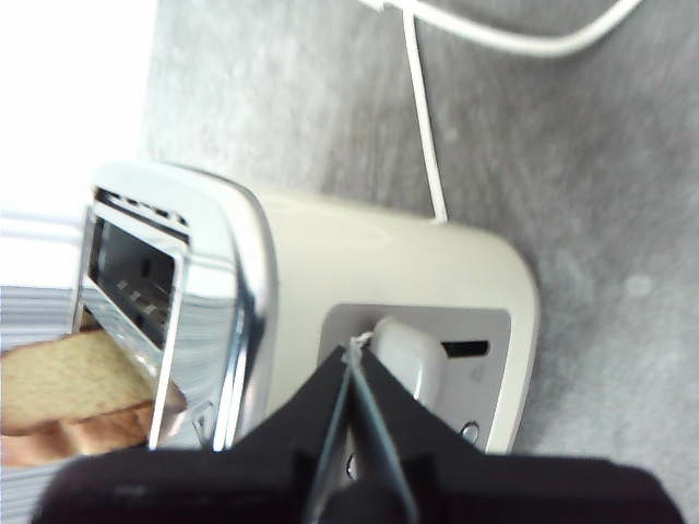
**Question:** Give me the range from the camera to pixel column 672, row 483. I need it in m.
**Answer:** 0.216

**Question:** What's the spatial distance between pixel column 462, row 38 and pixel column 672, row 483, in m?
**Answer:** 0.279

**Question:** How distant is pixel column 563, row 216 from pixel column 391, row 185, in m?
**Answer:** 0.140

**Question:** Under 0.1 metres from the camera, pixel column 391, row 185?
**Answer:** No

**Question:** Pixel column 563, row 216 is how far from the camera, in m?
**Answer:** 0.264

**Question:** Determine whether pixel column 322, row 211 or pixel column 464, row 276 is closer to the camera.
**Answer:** pixel column 322, row 211

